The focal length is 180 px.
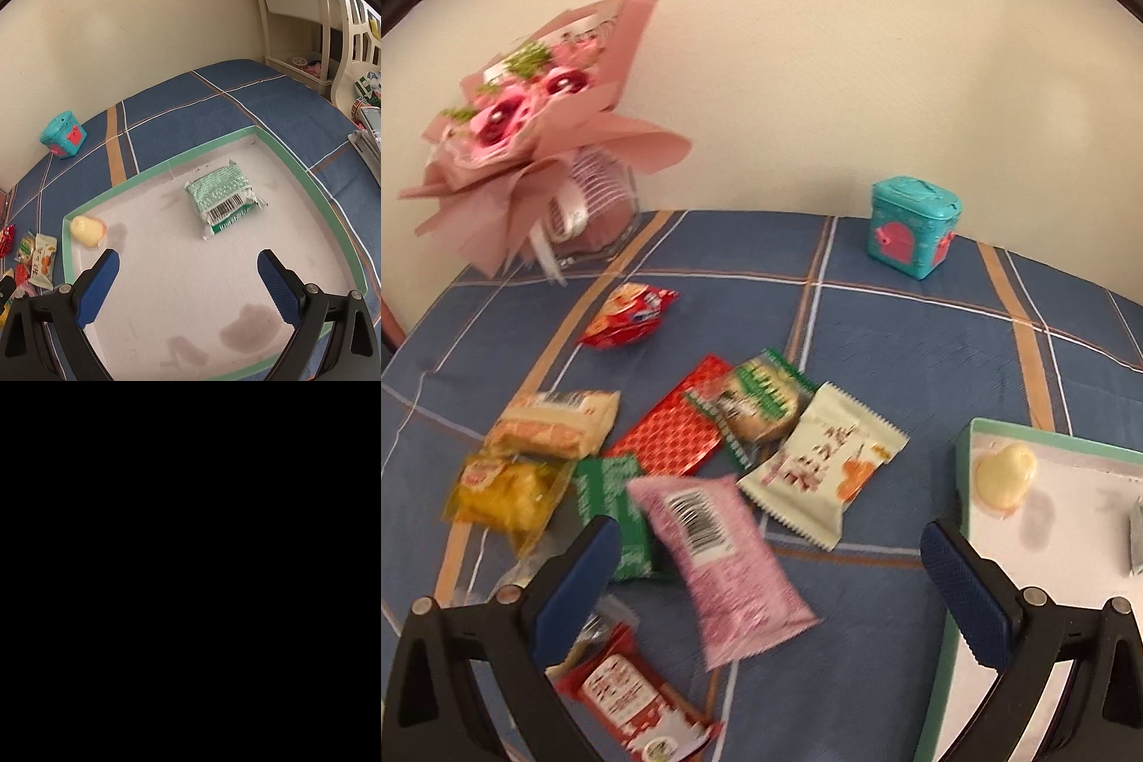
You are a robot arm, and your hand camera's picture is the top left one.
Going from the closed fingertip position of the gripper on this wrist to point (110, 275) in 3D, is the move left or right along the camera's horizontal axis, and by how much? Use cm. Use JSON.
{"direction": "left", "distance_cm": 4.6}

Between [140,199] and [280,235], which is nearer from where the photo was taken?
[280,235]

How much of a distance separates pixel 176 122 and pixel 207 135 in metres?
0.069

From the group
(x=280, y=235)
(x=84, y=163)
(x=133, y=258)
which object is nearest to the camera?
(x=280, y=235)

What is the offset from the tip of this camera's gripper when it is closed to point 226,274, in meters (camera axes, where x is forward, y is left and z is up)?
(0.032, -0.036, -0.037)

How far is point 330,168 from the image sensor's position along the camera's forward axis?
7.41 inches

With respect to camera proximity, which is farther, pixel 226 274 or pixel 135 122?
pixel 135 122

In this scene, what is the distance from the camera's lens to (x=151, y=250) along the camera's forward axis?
0.189 metres

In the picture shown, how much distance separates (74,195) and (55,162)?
0.185m

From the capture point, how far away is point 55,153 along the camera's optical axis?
32.5 cm

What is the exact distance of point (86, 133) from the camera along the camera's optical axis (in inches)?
14.71

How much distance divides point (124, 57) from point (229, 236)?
0.453 m

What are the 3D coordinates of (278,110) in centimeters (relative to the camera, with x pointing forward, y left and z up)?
(26.5, -15.3, 14.2)

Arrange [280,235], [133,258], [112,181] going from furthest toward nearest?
1. [112,181]
2. [133,258]
3. [280,235]

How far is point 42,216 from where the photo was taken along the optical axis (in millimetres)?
268

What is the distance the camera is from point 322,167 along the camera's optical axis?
19.3 centimetres

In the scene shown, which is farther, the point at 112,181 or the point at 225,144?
the point at 112,181

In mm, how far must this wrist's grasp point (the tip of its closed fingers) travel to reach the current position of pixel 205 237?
55

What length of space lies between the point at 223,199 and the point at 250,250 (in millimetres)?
58

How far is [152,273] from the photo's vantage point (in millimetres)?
174

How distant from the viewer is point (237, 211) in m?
0.170

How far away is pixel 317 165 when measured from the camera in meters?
0.196

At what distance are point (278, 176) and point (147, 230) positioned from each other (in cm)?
17.0

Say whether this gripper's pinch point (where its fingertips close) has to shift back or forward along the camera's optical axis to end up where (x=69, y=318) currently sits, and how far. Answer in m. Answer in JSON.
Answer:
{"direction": "back", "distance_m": 0.083}

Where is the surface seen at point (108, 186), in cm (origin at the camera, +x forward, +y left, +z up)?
(25.6, 12.6, 0.6)

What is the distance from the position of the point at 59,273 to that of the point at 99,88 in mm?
424

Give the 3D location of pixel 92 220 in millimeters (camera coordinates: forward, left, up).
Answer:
(204, 125, -38)
